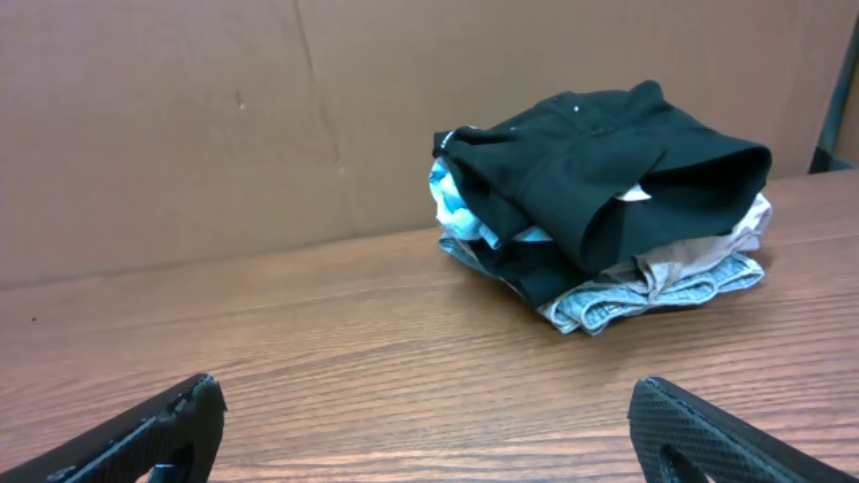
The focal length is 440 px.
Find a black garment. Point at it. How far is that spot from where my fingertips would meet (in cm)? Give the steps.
Where the fingertips would meet: pixel (424, 399), depth ≈ 9.5 cm
Black garment: pixel (541, 168), depth ≈ 32.8 cm
Forward = object depth − fingertip depth = 32.8 − 9.5 = 23.3 cm
Right of the fingertips ≈ 8.8 cm
Down from the fingertips ≈ -8.9 cm
Distance = √(forward² + right² + down²) = √(23.3² + 8.8² + (-8.9)²) = 26.4 cm
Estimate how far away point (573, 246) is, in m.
0.297
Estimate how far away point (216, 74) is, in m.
0.534
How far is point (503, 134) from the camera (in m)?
0.378
